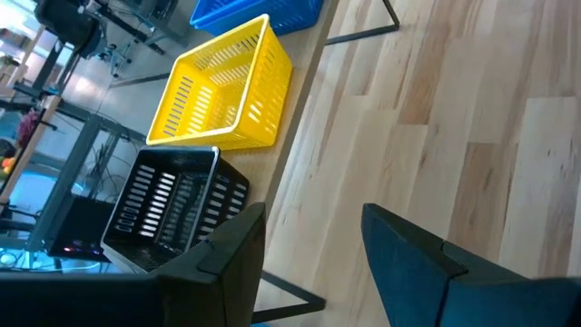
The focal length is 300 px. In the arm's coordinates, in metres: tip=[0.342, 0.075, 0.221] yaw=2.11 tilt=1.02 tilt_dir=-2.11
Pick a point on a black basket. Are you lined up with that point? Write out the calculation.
Black basket: at (184, 193)
Spot straight below the gripper: (459, 282)
Error right in the image ~ -0.246 m
Error up in the image ~ 0.105 m
Image right, in the arm's axes = (cos(yaw), sin(yaw)) = (cos(2.11), sin(2.11)) = (-0.513, 0.858)
Image up, in the arm's axes = (-sin(yaw), cos(yaw)) = (-0.858, -0.513)
Move = error right * image right + error up * image up = -0.246 * (-0.513, 0.858) + 0.105 * (-0.858, -0.513) = (0.036, -0.265) m
Target = tip + move = (0.342, 0.075) + (0.036, -0.265) = (0.378, -0.190) m
Distance to move = sqrt(0.036**2 + (-0.265)**2) = 0.267 m
Lined up (within 0.02 m)? 0.267 >= 0.02, so no
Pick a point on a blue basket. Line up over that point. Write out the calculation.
Blue basket: at (221, 14)
Spot straight below the gripper: (459, 282)
Error right in the image ~ -0.127 m
Error up in the image ~ 0.261 m
Image right, in the arm's axes = (cos(yaw), sin(yaw)) = (cos(2.11), sin(2.11)) = (-0.513, 0.858)
Image up, in the arm's axes = (-sin(yaw), cos(yaw)) = (-0.858, -0.513)
Move = error right * image right + error up * image up = -0.127 * (-0.513, 0.858) + 0.261 * (-0.858, -0.513) = (-0.159, -0.243) m
Target = tip + move = (0.342, 0.075) + (-0.159, -0.243) = (0.183, -0.168) m
Distance to move = sqrt((-0.159)**2 + (-0.243)**2) = 0.290 m
Lined up before moving (within 0.02 m)? 0.290 >= 0.02, so no
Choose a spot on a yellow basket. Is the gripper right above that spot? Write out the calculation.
Yellow basket: at (221, 107)
Spot straight below the gripper: (459, 282)
Error right in the image ~ -0.193 m
Error up in the image ~ 0.209 m
Image right, in the arm's axes = (cos(yaw), sin(yaw)) = (cos(2.11), sin(2.11)) = (-0.513, 0.858)
Image up, in the arm's axes = (-sin(yaw), cos(yaw)) = (-0.858, -0.513)
Move = error right * image right + error up * image up = -0.193 * (-0.513, 0.858) + 0.209 * (-0.858, -0.513) = (-0.080, -0.273) m
Target = tip + move = (0.342, 0.075) + (-0.080, -0.273) = (0.262, -0.198) m
Distance to move = sqrt((-0.080)**2 + (-0.273)**2) = 0.284 m
Lined up (within 0.02 m)? 0.284 >= 0.02, so no
